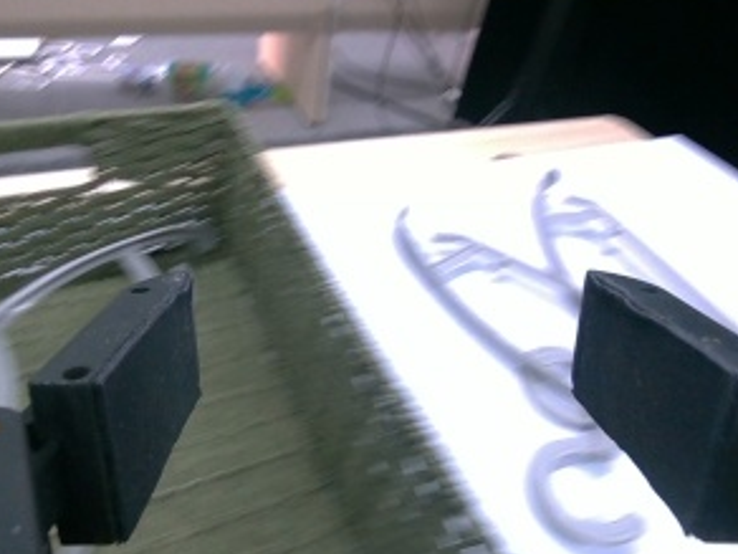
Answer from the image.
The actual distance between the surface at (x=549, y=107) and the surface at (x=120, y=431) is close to 1659mm.
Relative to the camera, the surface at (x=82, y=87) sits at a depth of 1853mm.
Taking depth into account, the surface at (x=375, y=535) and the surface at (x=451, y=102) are 2098mm apart.
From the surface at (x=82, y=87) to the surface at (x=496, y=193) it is 1824mm.
